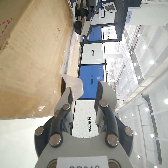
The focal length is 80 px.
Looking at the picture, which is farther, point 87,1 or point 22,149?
point 22,149

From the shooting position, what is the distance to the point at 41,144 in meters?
0.061

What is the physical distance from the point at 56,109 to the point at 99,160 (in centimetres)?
6.5

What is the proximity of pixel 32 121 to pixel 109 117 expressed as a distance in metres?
0.334

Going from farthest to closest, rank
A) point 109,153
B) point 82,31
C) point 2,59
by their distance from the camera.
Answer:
1. point 82,31
2. point 2,59
3. point 109,153

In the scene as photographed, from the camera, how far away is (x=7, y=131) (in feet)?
0.681

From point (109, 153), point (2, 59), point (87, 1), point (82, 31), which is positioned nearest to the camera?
point (109, 153)

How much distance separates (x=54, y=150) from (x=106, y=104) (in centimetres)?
6.0

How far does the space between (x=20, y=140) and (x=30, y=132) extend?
0.042 m

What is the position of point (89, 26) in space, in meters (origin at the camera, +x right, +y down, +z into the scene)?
(0.014, -0.170, 0.224)

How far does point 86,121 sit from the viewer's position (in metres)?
2.123

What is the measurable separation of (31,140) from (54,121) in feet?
1.064

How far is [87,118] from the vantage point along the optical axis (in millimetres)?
2158

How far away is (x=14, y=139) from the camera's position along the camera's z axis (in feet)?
0.730

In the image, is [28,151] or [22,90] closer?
[22,90]

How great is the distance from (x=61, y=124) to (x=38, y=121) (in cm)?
33.0

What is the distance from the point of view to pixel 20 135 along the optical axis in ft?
0.797

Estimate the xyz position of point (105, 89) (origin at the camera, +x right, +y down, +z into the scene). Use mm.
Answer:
(28, 9, 101)

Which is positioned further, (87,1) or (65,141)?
(87,1)

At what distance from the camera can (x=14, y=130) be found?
228mm

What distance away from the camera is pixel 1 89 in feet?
0.233

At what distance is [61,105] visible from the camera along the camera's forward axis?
9.6cm

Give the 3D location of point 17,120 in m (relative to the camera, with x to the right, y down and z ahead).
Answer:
(-0.210, 0.115, 0.238)
